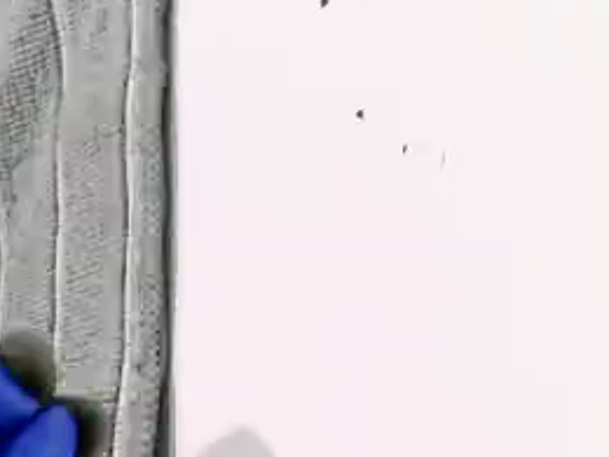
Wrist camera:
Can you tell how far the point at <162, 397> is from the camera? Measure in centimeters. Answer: Close to 17.0cm.
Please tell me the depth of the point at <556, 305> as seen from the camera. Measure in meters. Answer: 0.119m.
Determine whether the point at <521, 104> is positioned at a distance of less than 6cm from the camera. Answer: no
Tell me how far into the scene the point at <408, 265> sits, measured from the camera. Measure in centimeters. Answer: Roughly 13.5cm.
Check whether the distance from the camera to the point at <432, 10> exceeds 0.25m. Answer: no
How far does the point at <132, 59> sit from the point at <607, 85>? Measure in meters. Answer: Close to 0.098m.
